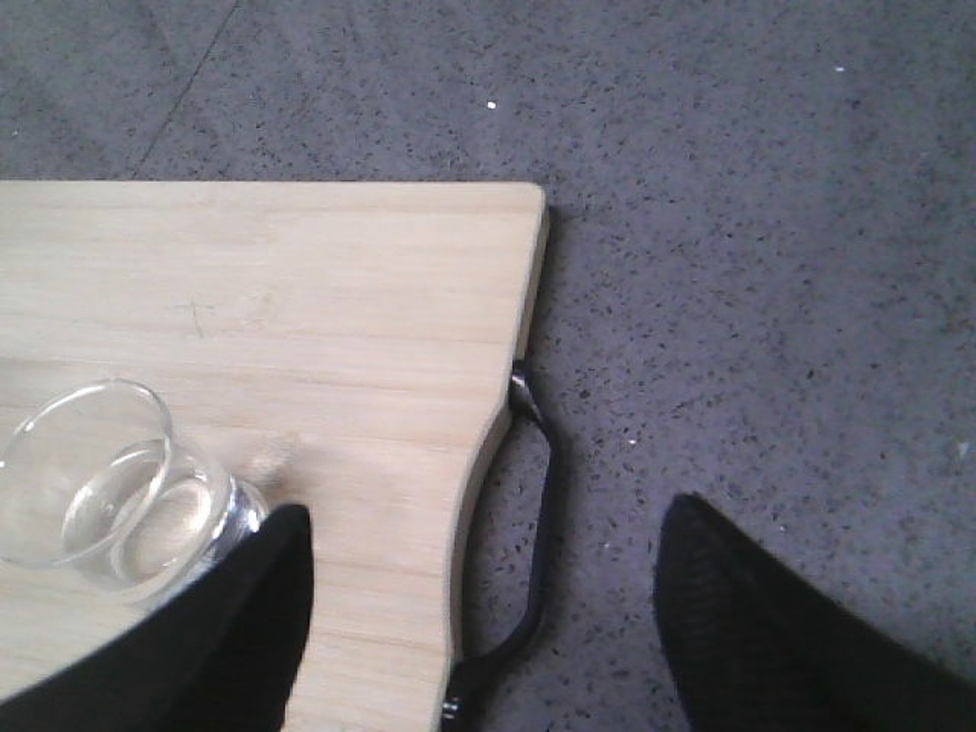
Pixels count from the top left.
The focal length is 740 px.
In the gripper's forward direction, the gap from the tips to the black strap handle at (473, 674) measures 57 mm.
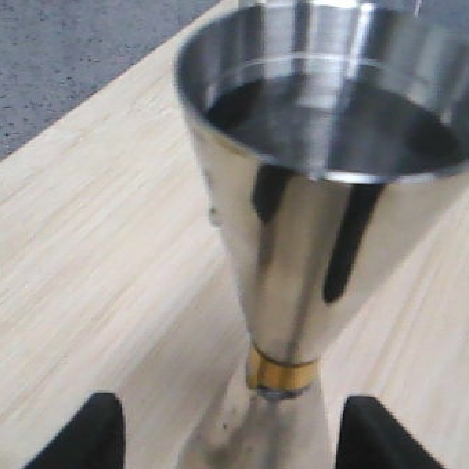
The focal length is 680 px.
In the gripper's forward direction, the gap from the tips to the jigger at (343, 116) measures 9 mm.
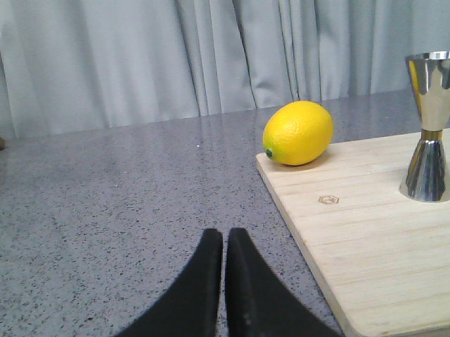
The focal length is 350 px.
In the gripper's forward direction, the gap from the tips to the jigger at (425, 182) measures 162 mm.
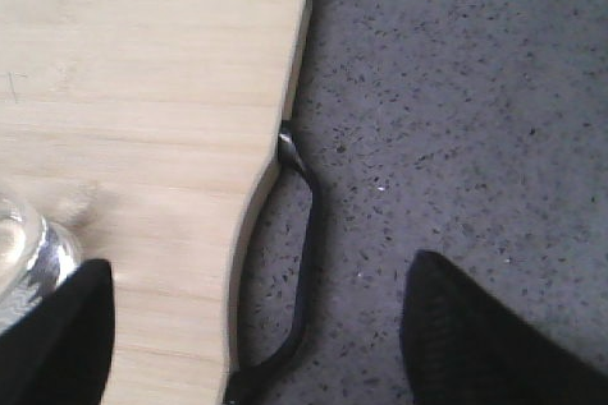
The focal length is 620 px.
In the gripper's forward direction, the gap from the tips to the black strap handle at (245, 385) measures 58 mm.
